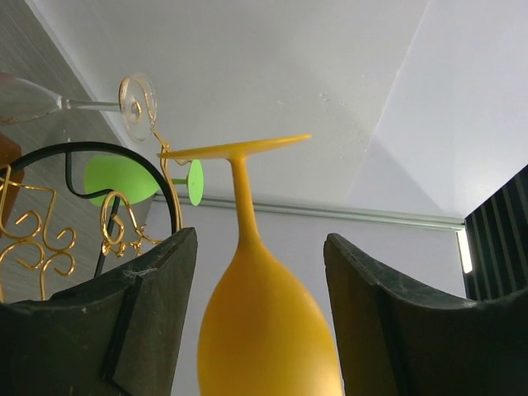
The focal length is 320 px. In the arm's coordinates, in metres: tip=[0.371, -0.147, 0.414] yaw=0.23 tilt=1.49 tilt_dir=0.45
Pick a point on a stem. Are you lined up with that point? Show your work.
Stem: pixel (248, 233)
Spot straight below the gripper: left of the image
Gap right in the image ≈ 0.017 m
Gap up in the image ≈ -0.014 m
Image right, in the arm's axes = (cos(yaw), sin(yaw)) = (cos(0.23), sin(0.23)) = (0.974, 0.228)
Image up, in the arm's axes = (-sin(yaw), cos(yaw)) = (-0.228, 0.974)
Move = gap right × image right + gap up × image up = 0.017 × (0.974, 0.228) + (-0.014) × (-0.228, 0.974) = (0.020, -0.010) m
New position = tip + move = (0.371, -0.147) + (0.020, -0.010) = (0.391, -0.157) m
Length of the move = √(0.020² + (-0.010)²) = 0.022 m
Lined up (within 0.02 m)? 0.022 ≥ 0.02, so no
